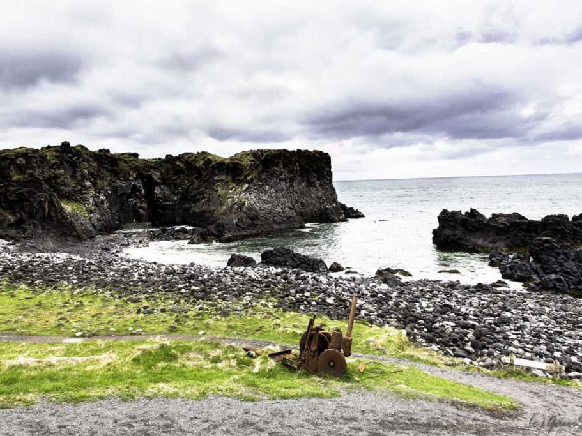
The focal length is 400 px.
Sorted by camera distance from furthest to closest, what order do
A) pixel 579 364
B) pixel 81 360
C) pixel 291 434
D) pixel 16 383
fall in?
pixel 579 364 > pixel 81 360 > pixel 16 383 > pixel 291 434

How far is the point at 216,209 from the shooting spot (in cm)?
6541

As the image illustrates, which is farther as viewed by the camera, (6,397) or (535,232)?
(535,232)

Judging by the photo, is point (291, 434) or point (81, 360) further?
point (81, 360)

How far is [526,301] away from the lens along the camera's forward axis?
22.8 metres

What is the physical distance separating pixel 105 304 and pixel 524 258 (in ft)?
112

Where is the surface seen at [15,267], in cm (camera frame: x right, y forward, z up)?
(-1882, 2730, -340)

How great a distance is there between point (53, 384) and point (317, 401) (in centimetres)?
649

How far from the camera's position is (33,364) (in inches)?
430

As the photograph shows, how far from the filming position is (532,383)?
1221 centimetres

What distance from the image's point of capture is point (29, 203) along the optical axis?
42647 mm

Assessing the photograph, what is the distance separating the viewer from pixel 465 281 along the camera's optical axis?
30.5 meters

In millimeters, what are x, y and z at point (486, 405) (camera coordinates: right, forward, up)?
(4856, 9958, -4651)

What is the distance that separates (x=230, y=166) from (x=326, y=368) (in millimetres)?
60052

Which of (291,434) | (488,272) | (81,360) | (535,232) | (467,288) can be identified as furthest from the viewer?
(535,232)

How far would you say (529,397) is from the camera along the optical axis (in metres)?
11.0

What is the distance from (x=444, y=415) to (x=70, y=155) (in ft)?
200

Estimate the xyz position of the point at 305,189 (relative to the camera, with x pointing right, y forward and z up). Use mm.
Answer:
(2746, 78570, 5644)

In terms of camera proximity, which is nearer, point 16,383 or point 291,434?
point 291,434

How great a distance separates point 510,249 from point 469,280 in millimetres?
17239

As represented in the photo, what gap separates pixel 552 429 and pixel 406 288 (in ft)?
52.5

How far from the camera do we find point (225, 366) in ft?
37.8

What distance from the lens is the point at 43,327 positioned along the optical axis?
16.1 meters
